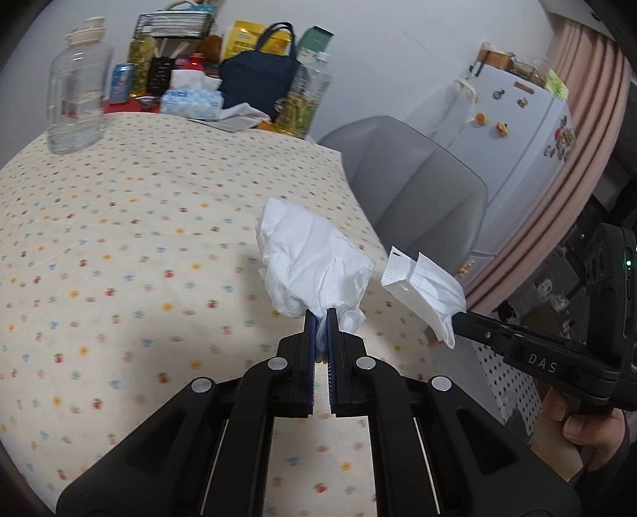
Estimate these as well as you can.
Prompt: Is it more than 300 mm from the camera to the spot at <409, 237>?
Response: Yep.

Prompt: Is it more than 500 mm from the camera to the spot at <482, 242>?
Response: Yep.

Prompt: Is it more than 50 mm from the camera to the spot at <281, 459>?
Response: Yep.

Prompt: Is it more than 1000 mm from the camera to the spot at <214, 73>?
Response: Nope.

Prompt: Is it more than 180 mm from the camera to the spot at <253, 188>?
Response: Yep.

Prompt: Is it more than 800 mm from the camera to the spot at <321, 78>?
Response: Nope.

